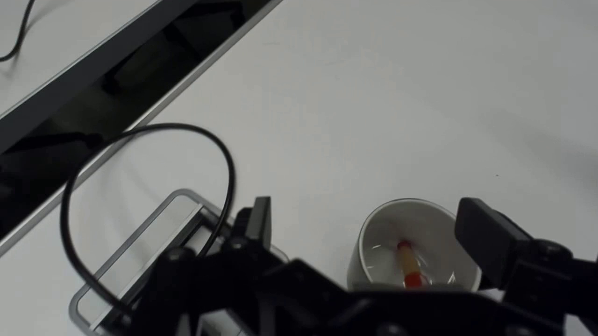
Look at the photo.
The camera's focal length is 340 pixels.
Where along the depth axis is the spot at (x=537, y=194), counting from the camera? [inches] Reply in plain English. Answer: The spot at (x=537, y=194) has a depth from the camera of 14.1 inches.
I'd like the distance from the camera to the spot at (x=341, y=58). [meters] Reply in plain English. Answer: Seen from the camera, the spot at (x=341, y=58) lies at a depth of 0.477 meters.
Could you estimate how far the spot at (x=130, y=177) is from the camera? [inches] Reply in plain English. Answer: The estimated depth of the spot at (x=130, y=177) from the camera is 15.6 inches.
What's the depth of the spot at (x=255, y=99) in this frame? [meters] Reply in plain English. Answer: Relative to the camera, the spot at (x=255, y=99) sits at a depth of 0.446 meters.
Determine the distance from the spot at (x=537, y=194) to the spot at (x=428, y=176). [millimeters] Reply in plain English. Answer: Straight-line distance, the spot at (x=537, y=194) to the spot at (x=428, y=176): 110 millimeters.
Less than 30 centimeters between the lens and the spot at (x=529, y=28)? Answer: no
